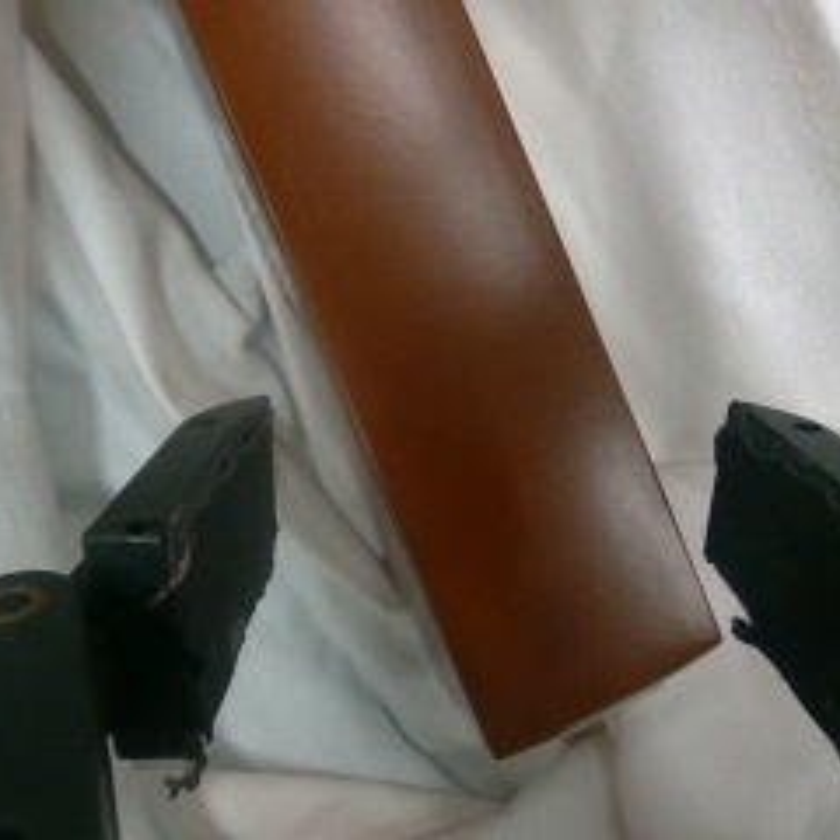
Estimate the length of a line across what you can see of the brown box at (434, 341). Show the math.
Physical size ≈ 4.6 cm
Edges: (340, 381), (576, 283)
Size in pixels = √((576 - 340)² + (381 - 283)²) = 256 px
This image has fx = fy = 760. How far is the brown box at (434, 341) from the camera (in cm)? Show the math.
Distance from the camera = focal length × physical size / size in pixels = 760 × 4.6 / 256 = 13.7 cm
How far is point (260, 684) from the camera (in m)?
0.18
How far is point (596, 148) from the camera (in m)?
0.18
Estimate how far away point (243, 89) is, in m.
0.13
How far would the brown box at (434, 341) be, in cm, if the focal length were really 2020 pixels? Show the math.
Distance from the camera = focal length × physical size / size in pixels = 2020 × 4.6 / 256 = 36.3 cm
